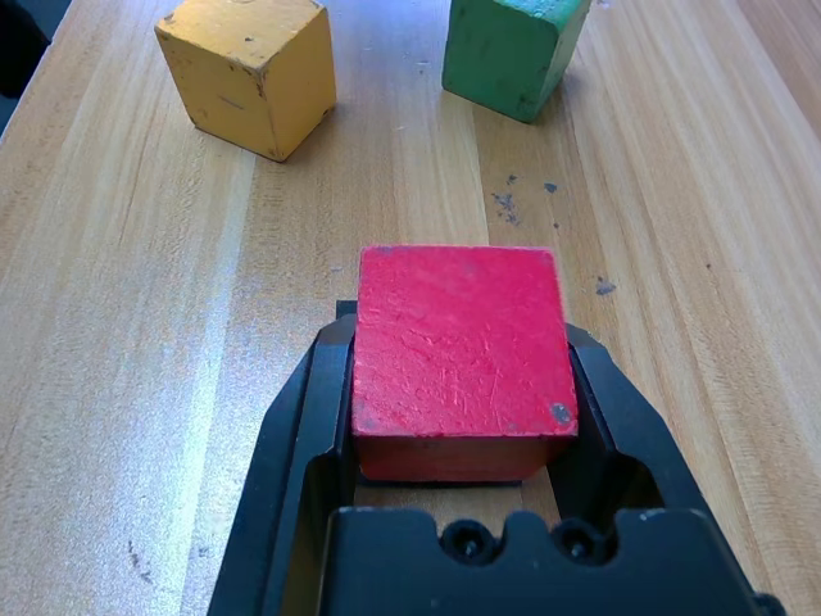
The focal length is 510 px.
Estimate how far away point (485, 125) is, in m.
0.195
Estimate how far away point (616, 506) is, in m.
0.087
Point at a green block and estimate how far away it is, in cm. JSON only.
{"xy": [508, 50], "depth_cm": 17.7}
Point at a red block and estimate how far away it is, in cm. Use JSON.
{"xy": [466, 397], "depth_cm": 9.4}
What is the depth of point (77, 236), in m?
0.161
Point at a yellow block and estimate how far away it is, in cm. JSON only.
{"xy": [249, 60], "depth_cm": 14.9}
